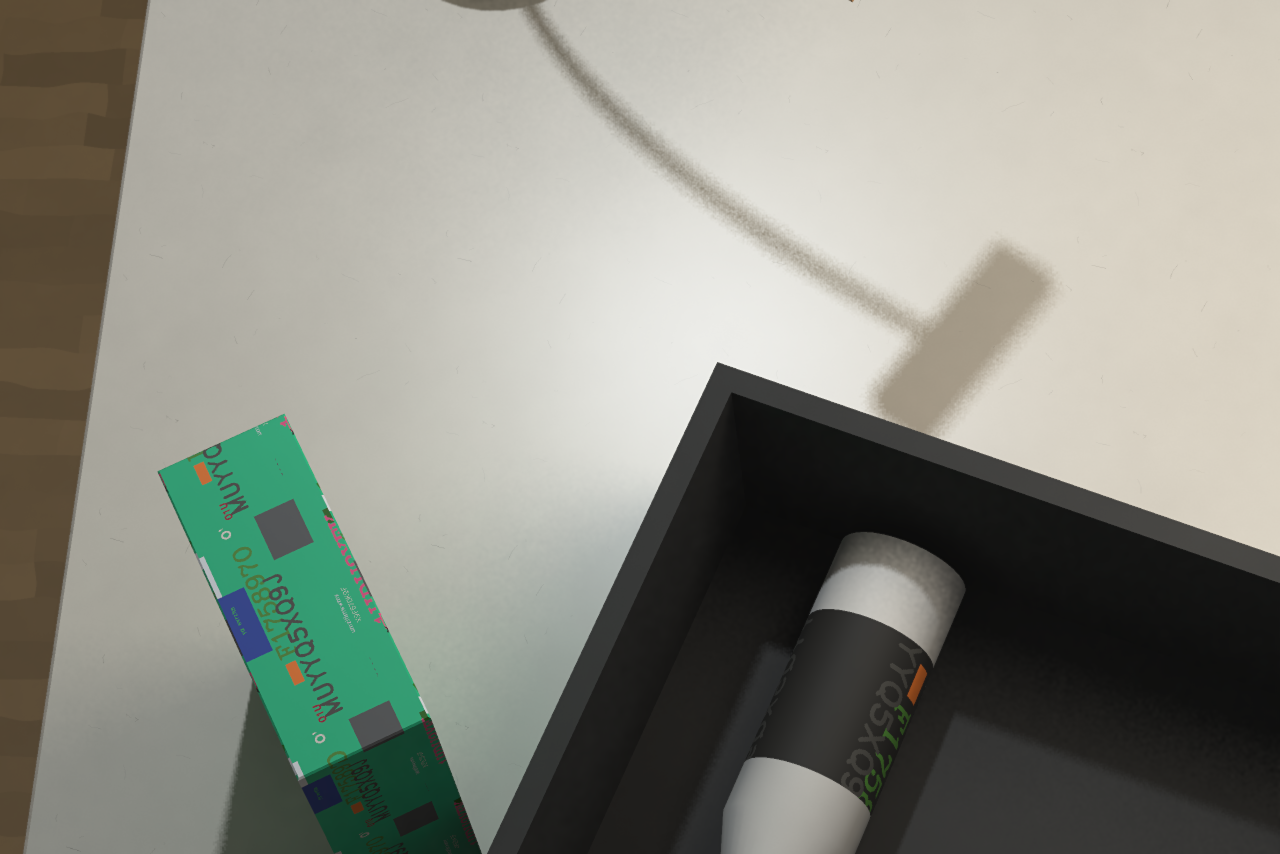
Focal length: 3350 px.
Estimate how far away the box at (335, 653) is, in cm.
132.6
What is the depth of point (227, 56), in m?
1.70
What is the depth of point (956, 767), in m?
1.50
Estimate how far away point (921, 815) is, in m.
1.49
